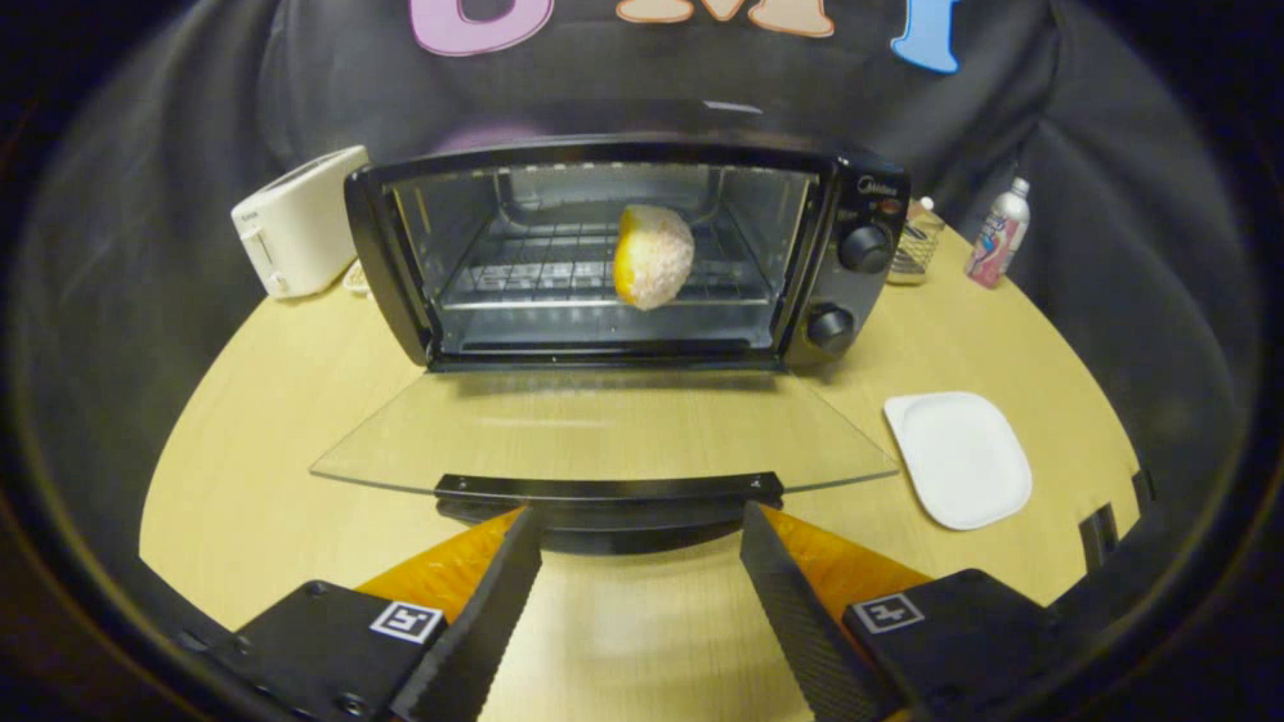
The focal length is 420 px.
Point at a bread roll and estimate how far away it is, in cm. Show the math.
Location: (654, 255)
Opposite edges: (614, 253), (692, 264)
Apparent size = sqrt((692 - 614)^2 + (264 - 253)^2) = 79 px
Real size ≈ 4.7 cm
Depth = focal length * real size / apparent size = 420 * 4.7 / 79 = 25.0 cm
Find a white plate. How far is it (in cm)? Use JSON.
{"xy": [958, 458], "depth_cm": 26.1}
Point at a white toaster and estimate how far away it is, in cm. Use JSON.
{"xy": [299, 220], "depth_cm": 33.9}
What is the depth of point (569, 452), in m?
0.277
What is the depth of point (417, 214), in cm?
23.1
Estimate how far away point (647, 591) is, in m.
0.206
